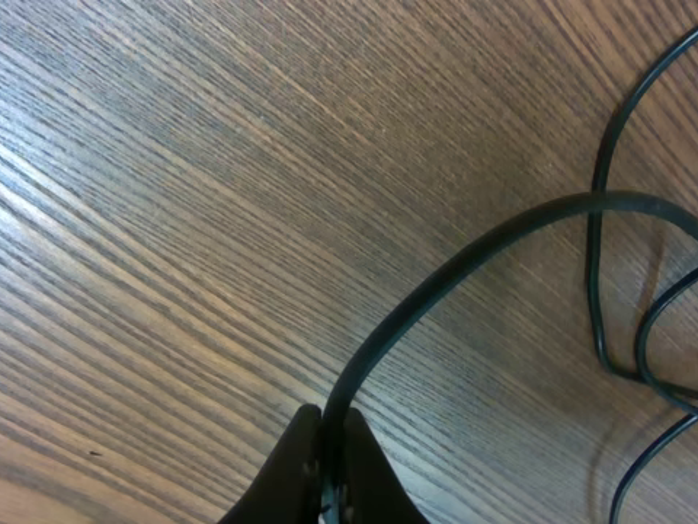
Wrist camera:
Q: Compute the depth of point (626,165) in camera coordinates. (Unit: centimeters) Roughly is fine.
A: 15 centimeters.
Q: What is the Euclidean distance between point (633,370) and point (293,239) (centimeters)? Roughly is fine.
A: 15 centimeters.
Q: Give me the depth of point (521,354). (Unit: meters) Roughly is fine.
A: 0.18 meters.
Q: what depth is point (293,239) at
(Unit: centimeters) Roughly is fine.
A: 15 centimeters.
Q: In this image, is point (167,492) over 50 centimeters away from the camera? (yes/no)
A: No.
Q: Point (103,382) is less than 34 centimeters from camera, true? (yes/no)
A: Yes.
